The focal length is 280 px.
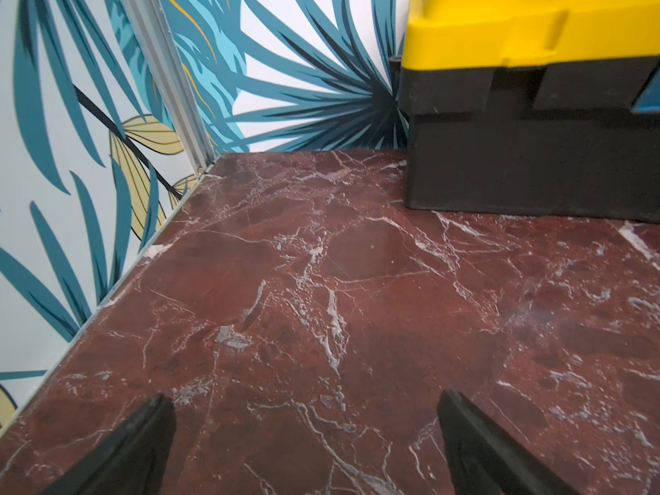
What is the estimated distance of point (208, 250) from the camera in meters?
0.29

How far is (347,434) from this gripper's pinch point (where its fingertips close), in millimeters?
97

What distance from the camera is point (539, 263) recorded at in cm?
25.1

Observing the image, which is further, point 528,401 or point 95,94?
point 95,94

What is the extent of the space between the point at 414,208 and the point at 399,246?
5.4cm

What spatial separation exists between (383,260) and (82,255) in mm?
326

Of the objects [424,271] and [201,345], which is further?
[424,271]

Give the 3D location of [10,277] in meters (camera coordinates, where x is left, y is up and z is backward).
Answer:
(0.285, -0.025, -0.221)

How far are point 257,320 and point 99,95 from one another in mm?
309

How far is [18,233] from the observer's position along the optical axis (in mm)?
226

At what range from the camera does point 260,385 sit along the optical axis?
0.19 meters

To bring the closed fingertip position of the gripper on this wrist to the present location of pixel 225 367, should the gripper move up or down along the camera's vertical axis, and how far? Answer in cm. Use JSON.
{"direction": "down", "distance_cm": 3.4}

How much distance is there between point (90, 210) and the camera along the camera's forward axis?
0.29 metres

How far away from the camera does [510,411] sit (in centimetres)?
17.7

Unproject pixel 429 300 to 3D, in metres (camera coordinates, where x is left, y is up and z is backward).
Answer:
(-0.079, -0.040, -0.232)

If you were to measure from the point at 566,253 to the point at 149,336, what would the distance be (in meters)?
0.36

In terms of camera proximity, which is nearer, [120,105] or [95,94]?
[95,94]

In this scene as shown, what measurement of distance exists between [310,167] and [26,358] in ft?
1.19

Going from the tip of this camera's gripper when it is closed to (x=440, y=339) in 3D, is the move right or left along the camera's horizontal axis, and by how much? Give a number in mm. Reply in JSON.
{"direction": "right", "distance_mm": 88}

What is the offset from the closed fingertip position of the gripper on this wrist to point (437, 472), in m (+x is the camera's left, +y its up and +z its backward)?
(-0.067, -0.065, -0.063)

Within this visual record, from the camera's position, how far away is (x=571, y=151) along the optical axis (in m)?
0.23

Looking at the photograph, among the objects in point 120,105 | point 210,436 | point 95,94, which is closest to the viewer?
point 210,436

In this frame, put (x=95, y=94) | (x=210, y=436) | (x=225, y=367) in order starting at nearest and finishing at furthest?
1. (x=210, y=436)
2. (x=225, y=367)
3. (x=95, y=94)

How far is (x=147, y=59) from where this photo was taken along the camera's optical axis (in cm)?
35.7

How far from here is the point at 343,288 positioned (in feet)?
0.80

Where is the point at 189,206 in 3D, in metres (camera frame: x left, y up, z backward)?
(0.183, 0.050, -0.345)

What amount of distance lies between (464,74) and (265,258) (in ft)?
0.70
